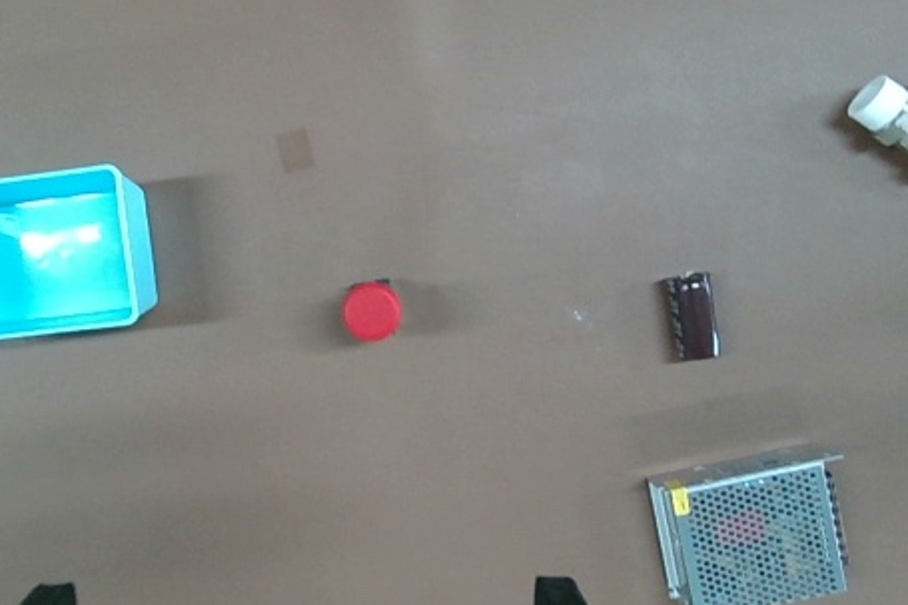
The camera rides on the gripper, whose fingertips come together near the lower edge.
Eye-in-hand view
* **fingertips → the red button (millimetres):** 354
